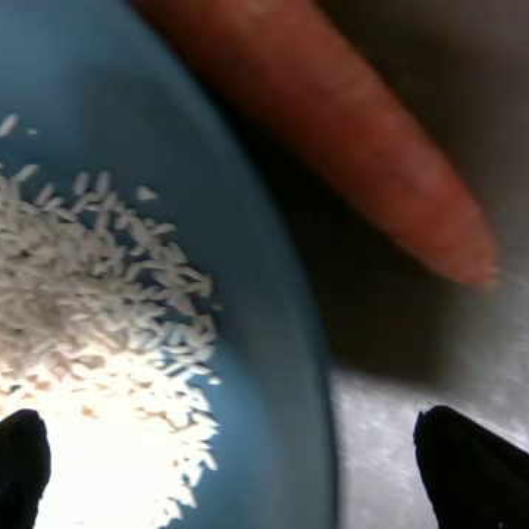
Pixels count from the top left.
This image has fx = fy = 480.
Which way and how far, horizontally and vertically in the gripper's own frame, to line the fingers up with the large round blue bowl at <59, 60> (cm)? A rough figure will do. left by 4cm and up by 7cm
